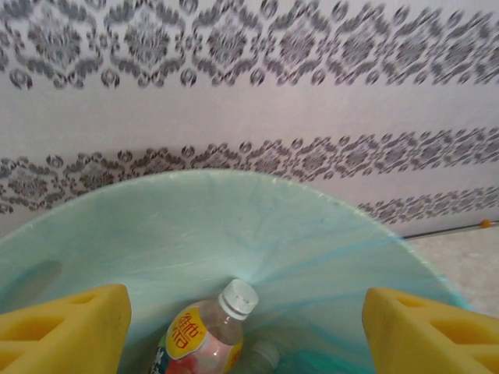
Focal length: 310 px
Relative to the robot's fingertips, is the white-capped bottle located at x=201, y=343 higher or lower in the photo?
Lower
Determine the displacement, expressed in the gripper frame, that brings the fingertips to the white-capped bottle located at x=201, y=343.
1.4 inches to the left, 5.9 inches down, 3.9 inches forward
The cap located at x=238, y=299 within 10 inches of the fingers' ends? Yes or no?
Yes
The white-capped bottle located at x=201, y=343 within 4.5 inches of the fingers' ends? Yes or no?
No
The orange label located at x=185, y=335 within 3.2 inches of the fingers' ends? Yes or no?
No
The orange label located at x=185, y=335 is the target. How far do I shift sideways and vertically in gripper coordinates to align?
2.0 inches to the left, 5.8 inches down
